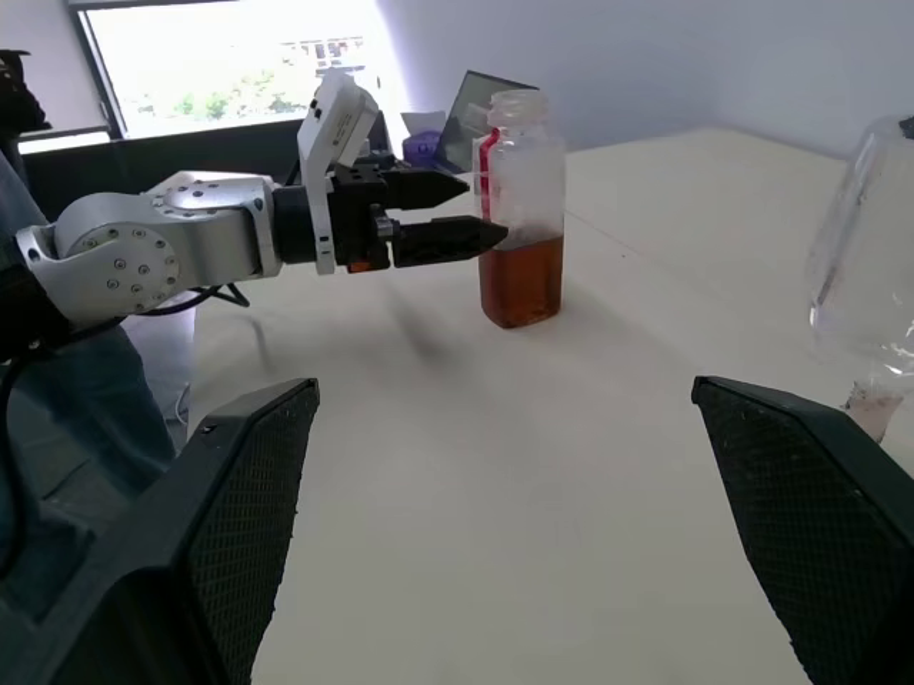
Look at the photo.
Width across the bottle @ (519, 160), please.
5.9 centimeters
